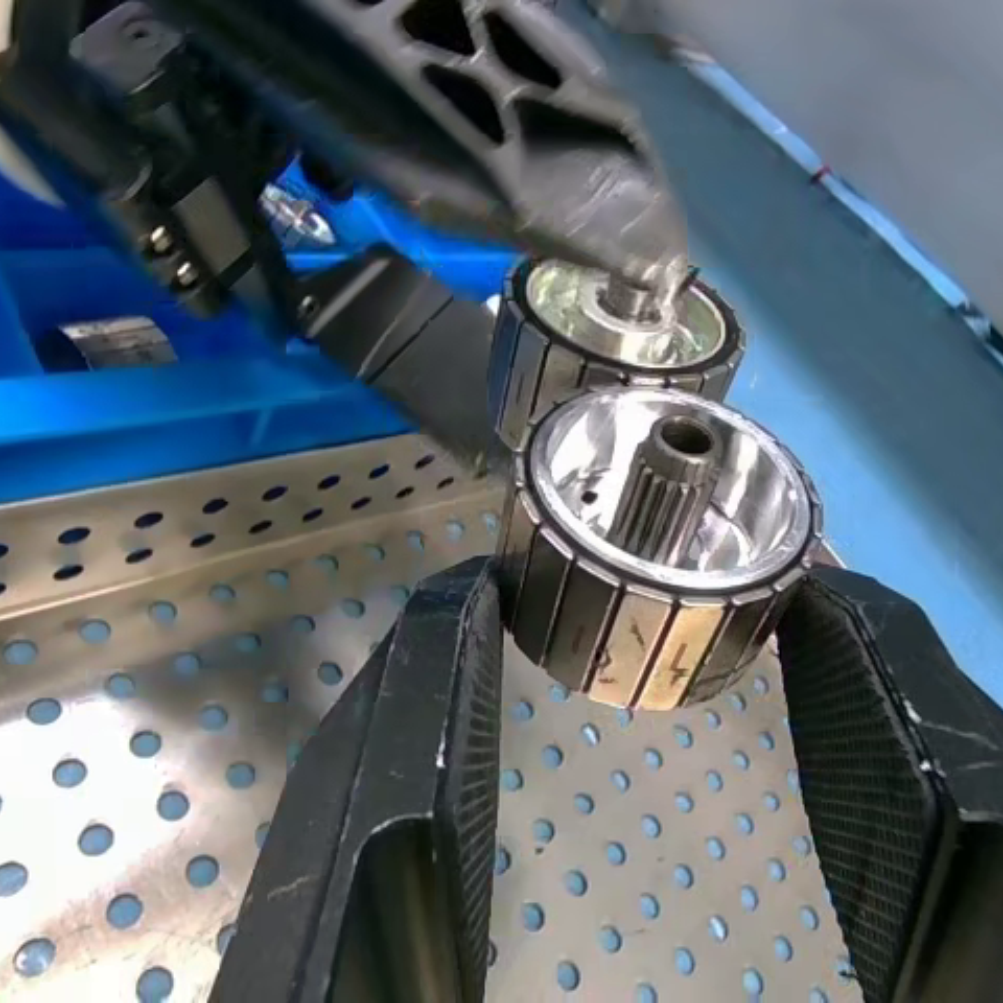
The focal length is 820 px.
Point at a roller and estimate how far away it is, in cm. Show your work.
Position in the image: (657, 548)
Opposite edges: (562, 681), (724, 405)
Span in the image = √((724 - 562)² + (681 - 405)²) = 320 px
Real span ≈ 3.6 cm
Distance from the camera = focal length · real span / span in the image = 820 · 3.6 / 320 = 9.2 cm
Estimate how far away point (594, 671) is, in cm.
8.9
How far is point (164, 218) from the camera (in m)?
0.117
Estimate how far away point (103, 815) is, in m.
0.163
